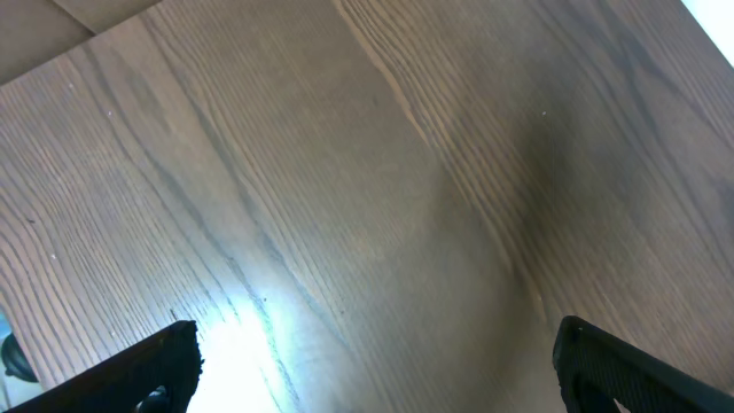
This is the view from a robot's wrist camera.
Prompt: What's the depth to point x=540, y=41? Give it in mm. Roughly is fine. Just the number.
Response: 419

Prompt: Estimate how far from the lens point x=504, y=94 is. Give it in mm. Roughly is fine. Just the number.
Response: 409

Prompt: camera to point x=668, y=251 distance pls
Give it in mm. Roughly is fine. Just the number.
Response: 395

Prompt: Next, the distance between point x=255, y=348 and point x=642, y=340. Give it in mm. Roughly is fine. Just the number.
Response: 397

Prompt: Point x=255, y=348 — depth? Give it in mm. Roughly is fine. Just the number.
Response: 366

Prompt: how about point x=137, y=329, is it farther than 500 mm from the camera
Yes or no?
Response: no

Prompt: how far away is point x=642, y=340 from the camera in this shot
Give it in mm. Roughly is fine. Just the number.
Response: 382

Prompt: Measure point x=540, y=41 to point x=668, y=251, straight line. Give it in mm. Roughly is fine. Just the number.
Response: 268

